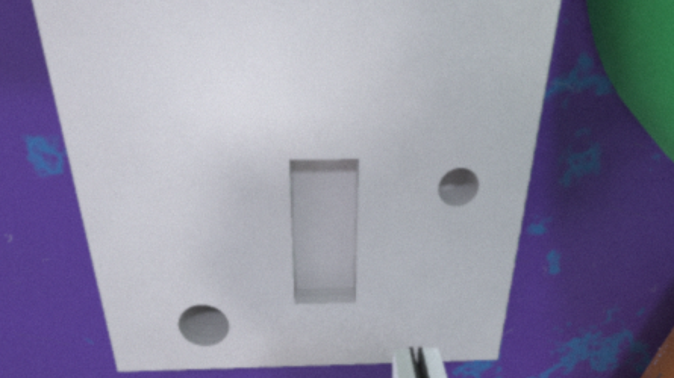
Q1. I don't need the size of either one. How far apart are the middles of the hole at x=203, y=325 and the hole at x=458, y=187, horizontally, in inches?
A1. 4 in

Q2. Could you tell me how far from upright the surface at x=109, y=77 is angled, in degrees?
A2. 90°

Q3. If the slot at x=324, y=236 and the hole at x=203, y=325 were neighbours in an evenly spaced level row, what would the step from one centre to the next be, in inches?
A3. 2 in

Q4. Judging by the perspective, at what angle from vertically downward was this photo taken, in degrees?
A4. 20°

